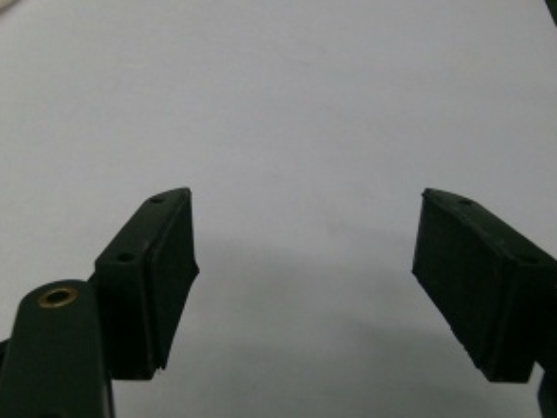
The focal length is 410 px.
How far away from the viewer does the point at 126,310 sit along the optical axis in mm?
69

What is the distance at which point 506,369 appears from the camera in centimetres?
7.3

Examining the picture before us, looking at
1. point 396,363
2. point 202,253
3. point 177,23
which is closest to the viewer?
point 396,363

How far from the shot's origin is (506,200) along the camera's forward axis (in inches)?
5.88

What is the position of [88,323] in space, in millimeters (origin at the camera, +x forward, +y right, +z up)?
(60, -28, -17)

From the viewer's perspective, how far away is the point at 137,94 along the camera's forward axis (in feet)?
0.627

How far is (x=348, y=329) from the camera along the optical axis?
4.77 inches

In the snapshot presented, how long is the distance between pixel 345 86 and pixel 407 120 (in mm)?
35

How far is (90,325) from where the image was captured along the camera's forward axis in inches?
2.37

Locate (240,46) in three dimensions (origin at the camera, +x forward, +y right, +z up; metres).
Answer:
(0.214, -0.020, 0.085)

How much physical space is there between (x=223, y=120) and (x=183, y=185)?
3.9cm

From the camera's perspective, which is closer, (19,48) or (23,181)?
(23,181)

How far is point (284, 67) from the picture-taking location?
202mm

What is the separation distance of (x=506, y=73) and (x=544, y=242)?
9.8 cm

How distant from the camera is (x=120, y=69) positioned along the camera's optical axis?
204 mm

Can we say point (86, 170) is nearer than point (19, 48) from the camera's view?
Yes

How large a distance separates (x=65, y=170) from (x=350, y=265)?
0.116 metres

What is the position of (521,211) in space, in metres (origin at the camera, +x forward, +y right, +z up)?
(0.146, 0.085, -0.001)

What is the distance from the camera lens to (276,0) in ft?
0.800

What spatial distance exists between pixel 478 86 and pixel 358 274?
117 mm

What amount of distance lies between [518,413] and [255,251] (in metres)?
0.085

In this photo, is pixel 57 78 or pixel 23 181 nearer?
pixel 23 181

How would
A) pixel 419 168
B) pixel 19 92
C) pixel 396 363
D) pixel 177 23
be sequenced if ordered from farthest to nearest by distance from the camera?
pixel 177 23 → pixel 19 92 → pixel 419 168 → pixel 396 363
